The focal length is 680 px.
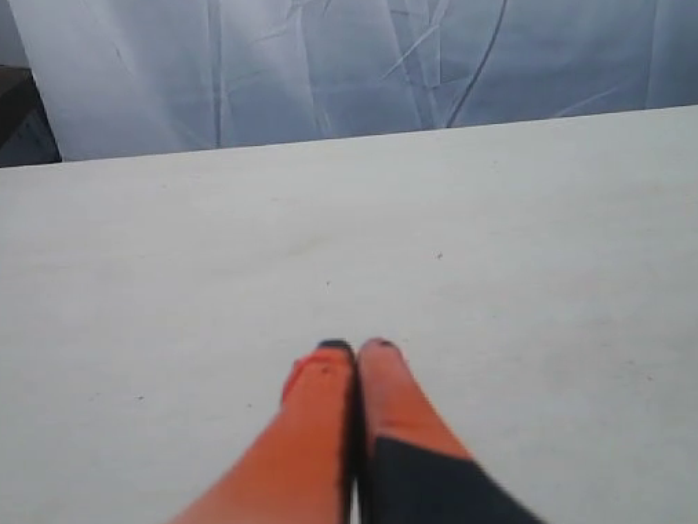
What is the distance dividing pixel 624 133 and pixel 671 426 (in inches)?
14.65

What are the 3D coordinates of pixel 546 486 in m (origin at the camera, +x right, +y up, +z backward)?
(0.093, -0.105, -0.331)

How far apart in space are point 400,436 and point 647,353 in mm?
354

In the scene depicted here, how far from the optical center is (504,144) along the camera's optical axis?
25.48 inches

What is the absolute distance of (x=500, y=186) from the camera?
57.7cm

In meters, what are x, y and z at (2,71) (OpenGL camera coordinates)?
(-0.485, 0.268, -0.942)

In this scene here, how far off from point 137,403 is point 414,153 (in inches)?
14.13

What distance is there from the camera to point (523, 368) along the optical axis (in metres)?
0.396

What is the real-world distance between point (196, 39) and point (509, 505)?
0.762 metres

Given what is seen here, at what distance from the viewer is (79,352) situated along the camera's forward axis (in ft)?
1.449

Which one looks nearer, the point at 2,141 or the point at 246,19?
the point at 246,19

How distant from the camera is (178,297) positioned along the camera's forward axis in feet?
1.583

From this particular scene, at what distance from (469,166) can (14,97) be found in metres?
0.644

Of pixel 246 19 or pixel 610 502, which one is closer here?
pixel 610 502

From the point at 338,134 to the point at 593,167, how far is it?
339 mm

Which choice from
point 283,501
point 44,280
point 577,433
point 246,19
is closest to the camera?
point 283,501

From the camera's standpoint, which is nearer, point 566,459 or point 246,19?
point 566,459

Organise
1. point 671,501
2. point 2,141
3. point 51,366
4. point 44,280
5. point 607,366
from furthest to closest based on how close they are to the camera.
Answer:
1. point 2,141
2. point 44,280
3. point 51,366
4. point 607,366
5. point 671,501

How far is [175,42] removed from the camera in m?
0.757

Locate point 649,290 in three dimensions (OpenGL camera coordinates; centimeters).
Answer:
(19.5, -1.8, -44.5)

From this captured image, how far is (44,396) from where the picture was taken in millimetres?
411

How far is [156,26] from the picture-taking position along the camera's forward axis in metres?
0.747

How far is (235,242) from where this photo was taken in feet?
1.764
